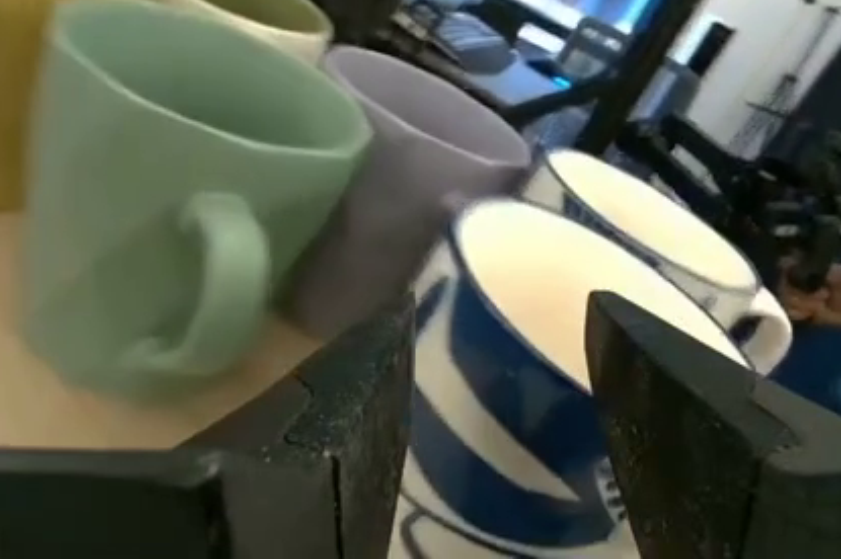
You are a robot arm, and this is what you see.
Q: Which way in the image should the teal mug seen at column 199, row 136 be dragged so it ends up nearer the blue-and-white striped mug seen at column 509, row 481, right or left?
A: right
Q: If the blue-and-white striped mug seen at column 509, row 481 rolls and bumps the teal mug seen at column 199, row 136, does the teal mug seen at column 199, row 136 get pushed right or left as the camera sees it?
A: left
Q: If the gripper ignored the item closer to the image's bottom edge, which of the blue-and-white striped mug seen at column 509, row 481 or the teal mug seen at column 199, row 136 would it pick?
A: the teal mug
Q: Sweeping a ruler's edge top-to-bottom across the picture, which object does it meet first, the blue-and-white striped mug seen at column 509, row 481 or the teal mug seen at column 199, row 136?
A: the teal mug
